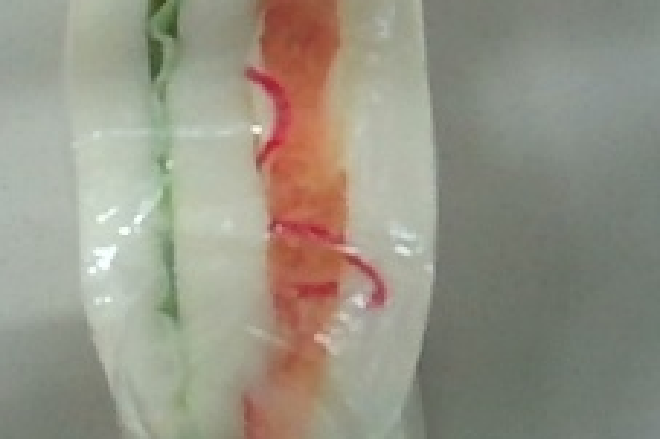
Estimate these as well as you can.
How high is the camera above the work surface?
19.7 cm
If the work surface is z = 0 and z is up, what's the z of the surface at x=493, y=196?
0.0 cm
